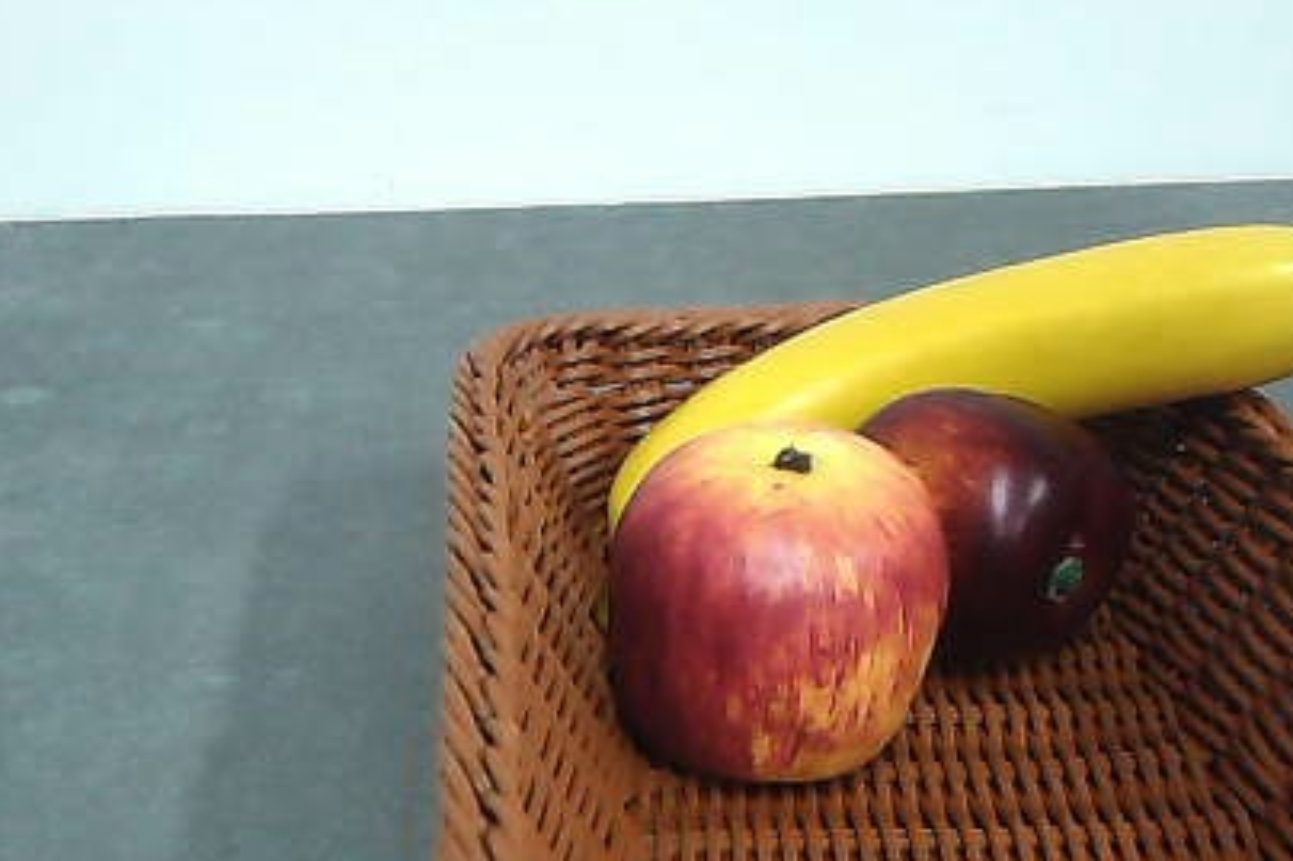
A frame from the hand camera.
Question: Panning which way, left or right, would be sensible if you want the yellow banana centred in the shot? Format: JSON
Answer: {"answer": "right"}

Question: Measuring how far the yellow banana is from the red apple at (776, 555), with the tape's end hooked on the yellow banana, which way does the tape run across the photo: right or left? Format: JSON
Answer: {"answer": "left"}

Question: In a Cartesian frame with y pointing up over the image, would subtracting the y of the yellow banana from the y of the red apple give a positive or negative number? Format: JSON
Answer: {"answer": "negative"}

